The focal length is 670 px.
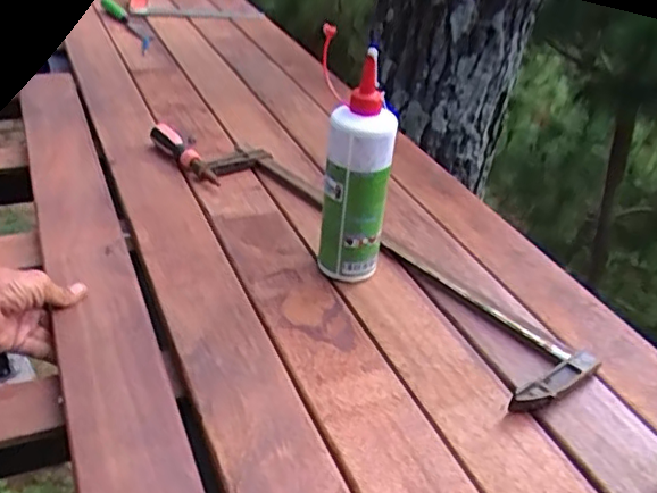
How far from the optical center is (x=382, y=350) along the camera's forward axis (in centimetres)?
64.6

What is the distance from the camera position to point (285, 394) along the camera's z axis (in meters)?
0.586

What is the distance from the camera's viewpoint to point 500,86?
148.8 cm

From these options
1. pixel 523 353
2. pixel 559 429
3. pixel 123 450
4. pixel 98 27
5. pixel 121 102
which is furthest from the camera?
pixel 98 27

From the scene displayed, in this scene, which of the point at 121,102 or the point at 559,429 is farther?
the point at 121,102

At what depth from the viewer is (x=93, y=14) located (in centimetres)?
144.2

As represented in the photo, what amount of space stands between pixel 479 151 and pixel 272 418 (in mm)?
1050

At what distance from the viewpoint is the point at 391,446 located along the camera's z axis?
1.800ft

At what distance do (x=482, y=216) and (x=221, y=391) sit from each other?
42.7 centimetres

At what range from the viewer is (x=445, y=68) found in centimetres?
142.1

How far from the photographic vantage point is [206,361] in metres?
0.611

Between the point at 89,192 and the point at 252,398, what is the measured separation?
1.307 ft

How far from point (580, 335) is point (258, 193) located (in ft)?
1.408

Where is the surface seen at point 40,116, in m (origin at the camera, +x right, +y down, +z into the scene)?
(-0.429, -0.194, 1.002)

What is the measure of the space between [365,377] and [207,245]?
10.27 inches

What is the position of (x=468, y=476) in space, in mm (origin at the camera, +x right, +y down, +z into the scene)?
(111, 183, 534)

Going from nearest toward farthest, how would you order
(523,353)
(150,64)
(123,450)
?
(123,450) → (523,353) → (150,64)

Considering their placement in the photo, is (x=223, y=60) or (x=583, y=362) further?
(x=223, y=60)

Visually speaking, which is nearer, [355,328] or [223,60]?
[355,328]

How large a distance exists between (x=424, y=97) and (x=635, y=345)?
0.886 metres

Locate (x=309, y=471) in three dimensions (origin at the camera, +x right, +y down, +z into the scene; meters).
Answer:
(-0.015, 0.175, 0.522)

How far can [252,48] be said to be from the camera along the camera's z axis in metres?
1.345

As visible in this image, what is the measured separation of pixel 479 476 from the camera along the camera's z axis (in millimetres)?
536
